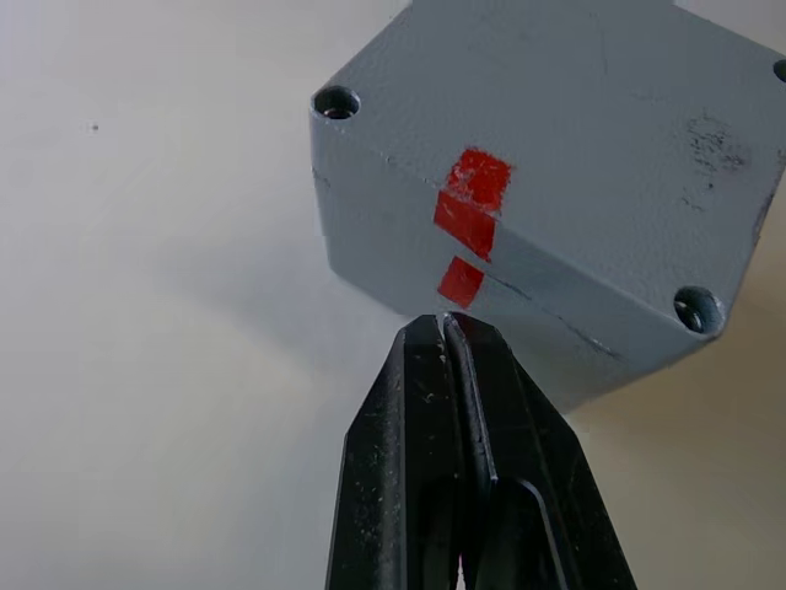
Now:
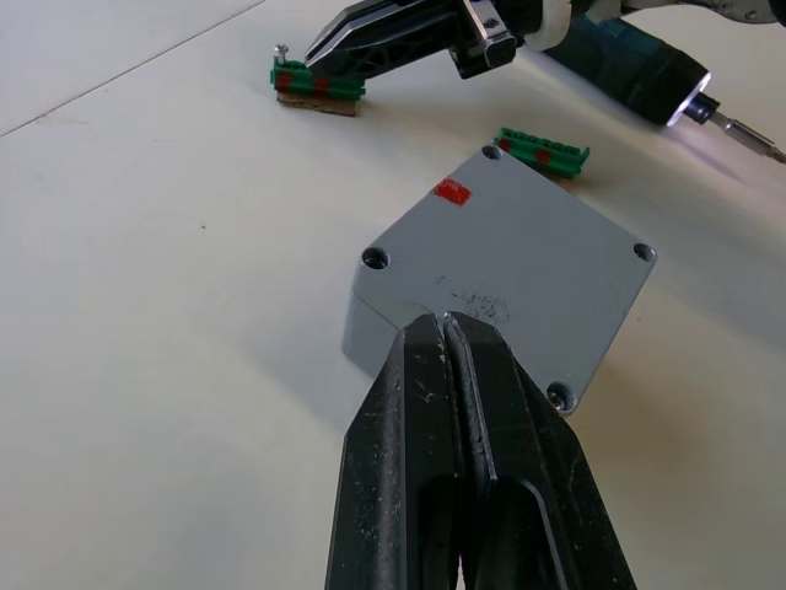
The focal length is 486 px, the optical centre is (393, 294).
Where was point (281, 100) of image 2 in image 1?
out of view
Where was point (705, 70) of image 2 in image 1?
out of view
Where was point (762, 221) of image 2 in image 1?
out of view
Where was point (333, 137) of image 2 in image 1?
out of view
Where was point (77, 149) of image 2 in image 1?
out of view
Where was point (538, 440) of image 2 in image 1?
on the gripper
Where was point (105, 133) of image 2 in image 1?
out of view
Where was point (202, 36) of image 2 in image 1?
out of view
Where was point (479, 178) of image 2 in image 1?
out of view
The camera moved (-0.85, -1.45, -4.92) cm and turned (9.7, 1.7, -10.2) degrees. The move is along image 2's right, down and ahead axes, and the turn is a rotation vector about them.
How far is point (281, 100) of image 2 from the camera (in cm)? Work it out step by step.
In image 1: out of view, so can't triangulate
Depth by eye ~ 24.7 cm
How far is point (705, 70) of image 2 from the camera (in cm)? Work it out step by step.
In image 1: out of view, so can't triangulate
Depth by eye ~ 28.1 cm
